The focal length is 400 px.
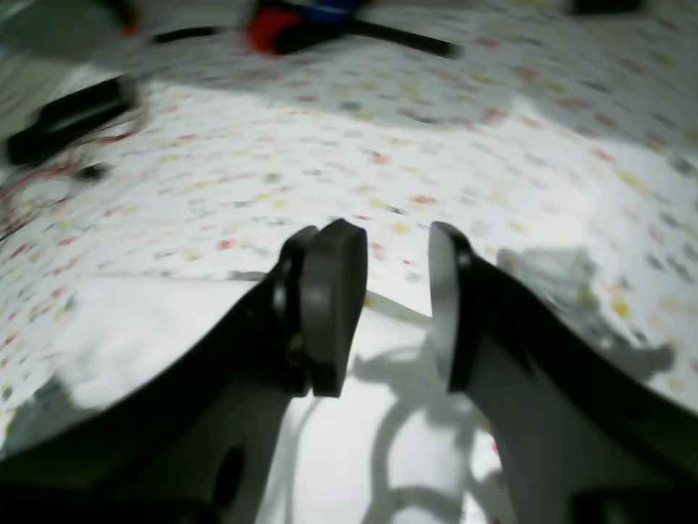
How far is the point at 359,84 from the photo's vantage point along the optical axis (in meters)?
0.413

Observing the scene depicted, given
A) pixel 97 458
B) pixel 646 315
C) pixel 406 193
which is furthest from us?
pixel 406 193

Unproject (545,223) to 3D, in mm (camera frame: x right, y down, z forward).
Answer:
(160, -32, 310)

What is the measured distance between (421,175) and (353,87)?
0.431 feet

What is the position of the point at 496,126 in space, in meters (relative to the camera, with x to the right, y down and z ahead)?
(0.137, -0.125, 0.356)

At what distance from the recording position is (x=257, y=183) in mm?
395

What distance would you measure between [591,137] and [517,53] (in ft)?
0.394

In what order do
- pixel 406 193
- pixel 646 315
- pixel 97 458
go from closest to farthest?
1. pixel 97 458
2. pixel 646 315
3. pixel 406 193

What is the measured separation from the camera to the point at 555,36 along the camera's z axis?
376mm

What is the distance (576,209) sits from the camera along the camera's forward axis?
1.004ft

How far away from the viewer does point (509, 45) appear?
1.267ft

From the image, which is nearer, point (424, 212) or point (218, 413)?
point (218, 413)

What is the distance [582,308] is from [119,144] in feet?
1.582

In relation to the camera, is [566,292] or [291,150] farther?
[291,150]

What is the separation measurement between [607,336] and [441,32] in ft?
1.121

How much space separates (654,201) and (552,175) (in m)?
0.078

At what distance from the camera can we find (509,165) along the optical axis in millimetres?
340

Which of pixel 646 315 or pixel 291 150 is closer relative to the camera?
pixel 646 315

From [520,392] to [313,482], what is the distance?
0.237m

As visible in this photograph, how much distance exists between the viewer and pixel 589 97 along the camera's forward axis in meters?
0.343

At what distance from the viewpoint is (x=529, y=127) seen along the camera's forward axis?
0.348m

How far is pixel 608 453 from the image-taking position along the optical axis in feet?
0.157

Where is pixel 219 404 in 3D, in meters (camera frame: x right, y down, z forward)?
(-0.020, 0.022, 0.064)
